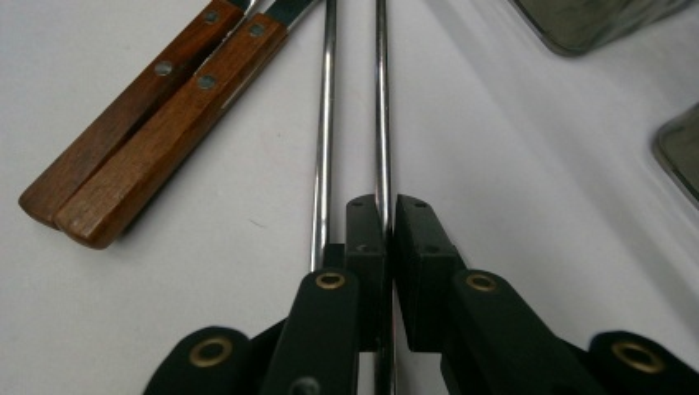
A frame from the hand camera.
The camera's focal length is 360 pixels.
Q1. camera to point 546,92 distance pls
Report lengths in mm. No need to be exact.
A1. Looks like 130 millimetres.

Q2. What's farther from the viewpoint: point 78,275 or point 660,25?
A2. Looks like point 660,25.

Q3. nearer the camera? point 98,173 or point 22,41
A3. Point 98,173, by the look of it.

